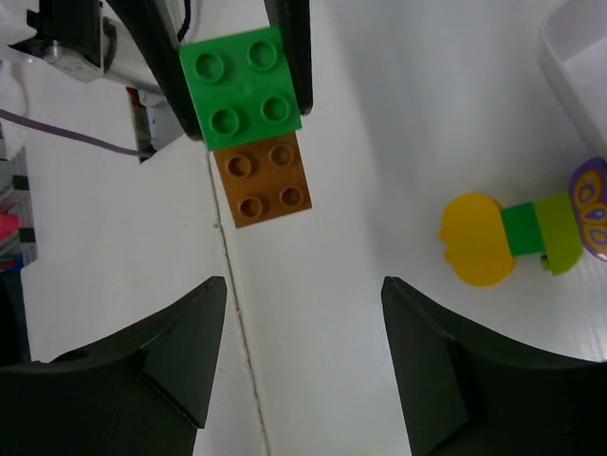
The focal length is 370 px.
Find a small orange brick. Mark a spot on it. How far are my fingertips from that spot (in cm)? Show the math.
Where the fingertips would meet: pixel (303, 287), depth ≈ 14.9 cm
Small orange brick: pixel (262, 175), depth ≈ 13.3 cm
Ahead = object depth - fingertip depth = 13.3 - 14.9 = -1.6 cm
Right of the fingertips ≈ -1.4 cm
Down from the fingertips ≈ -4.2 cm
Straight-line distance = sqrt(ahead^2 + right^2 + down^2) = sqrt((-1.6)^2 + (-1.4)^2 + (-4.2)^2) = 4.7 cm
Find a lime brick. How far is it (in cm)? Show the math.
Position in the image: (237, 73)
Edges: (192, 100), (290, 75)
Size in the image = sqrt((290 - 192)^2 + (100 - 75)^2) = 101 px
Actual size ≈ 3.0 cm
Distance from the camera = focal length * actual size / size in the image = 370 * 3.0 / 101 = 11.0 cm
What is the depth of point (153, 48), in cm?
10.5
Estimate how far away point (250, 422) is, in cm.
40.2
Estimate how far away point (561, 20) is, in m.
0.195
